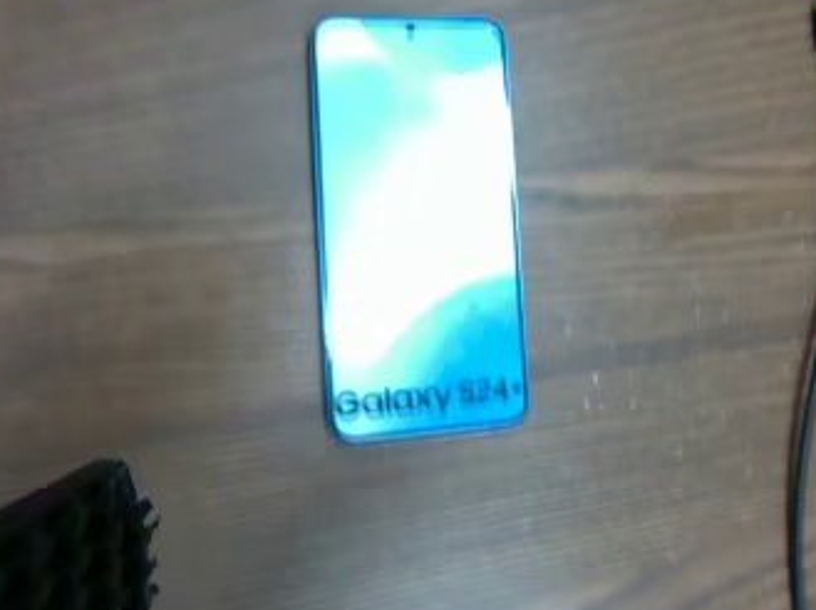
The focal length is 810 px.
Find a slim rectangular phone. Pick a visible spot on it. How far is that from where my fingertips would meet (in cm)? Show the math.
Where the fingertips would meet: at (517, 507), depth ≈ 9.5 cm
Slim rectangular phone: at (415, 174), depth ≈ 30.5 cm
Forward = object depth − fingertip depth = 30.5 − 9.5 = 21.0 cm
Right of the fingertips ≈ -4.1 cm
Down from the fingertips ≈ -5.2 cm
Total distance = √(forward² + right² + down²) = √(21.0² + (-4.1)² + (-5.2)²) = 22.0 cm
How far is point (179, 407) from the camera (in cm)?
28.4
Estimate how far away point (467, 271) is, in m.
0.308
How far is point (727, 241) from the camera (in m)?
0.350
